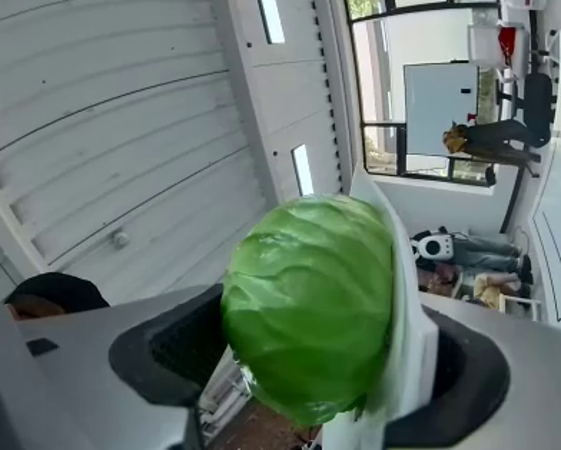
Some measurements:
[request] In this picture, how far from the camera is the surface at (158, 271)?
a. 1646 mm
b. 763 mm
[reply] a.
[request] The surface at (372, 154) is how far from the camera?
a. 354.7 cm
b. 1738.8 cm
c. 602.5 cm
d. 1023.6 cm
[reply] a.
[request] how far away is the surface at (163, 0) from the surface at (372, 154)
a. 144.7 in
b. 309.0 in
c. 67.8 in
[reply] a.
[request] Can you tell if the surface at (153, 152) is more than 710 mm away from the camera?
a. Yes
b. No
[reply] a.
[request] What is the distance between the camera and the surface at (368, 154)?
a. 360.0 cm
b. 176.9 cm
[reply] a.
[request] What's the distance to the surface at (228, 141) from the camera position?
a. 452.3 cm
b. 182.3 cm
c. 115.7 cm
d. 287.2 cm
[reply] b.
